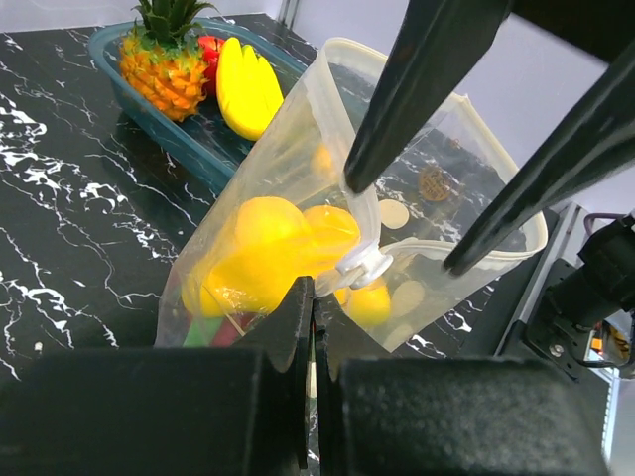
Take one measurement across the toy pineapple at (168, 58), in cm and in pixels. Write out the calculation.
True size ≈ 9.2 cm
Opposite edges: (122, 55), (205, 62)
Size in pixels = √((205 − 122)² + (62 − 55)²) = 83 px
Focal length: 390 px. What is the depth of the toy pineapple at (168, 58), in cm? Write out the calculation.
Depth = focal length × true size ÷ size in pixels = 390 × 9.2 ÷ 83 = 43.2 cm
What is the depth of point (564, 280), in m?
0.488
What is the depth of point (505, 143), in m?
0.723
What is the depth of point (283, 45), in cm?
77.3
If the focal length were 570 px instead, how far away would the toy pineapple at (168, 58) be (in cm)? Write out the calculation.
Depth = focal length × true size ÷ size in pixels = 570 × 9.2 ÷ 83 = 63.2 cm
